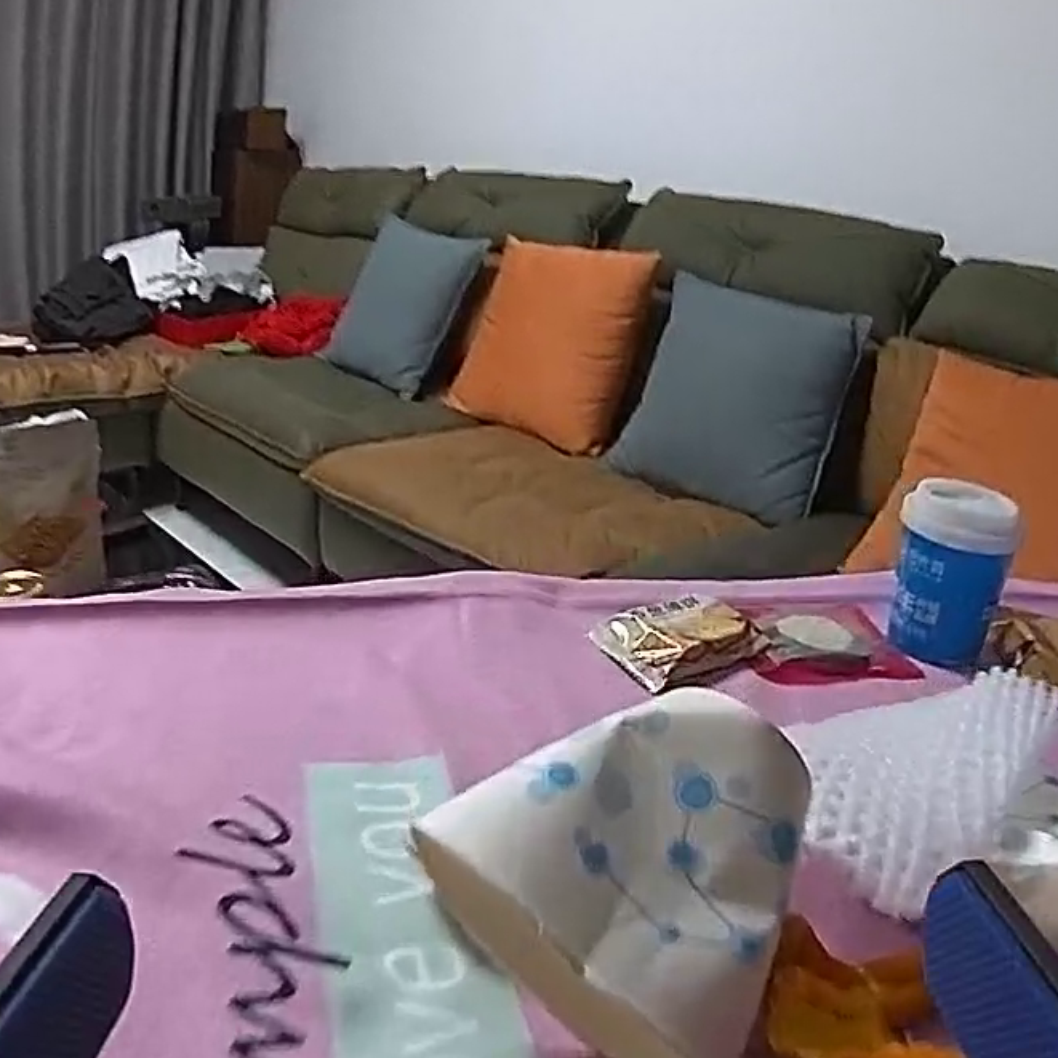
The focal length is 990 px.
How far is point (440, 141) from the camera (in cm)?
272.5
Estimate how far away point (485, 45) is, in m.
2.510
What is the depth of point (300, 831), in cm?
28.6
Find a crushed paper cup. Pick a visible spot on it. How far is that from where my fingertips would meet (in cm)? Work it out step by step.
Where the fingertips would meet: pixel (519, 855), depth ≈ 13.1 cm
Crushed paper cup: pixel (618, 866), depth ≈ 20.3 cm
Forward = object depth - fingertip depth = 20.3 - 13.1 = 7.2 cm
Right of the fingertips ≈ 2.1 cm
Down from the fingertips ≈ 2.2 cm
Distance = √(forward² + right² + down²) = √(7.2² + 2.1² + 2.2²) = 7.8 cm
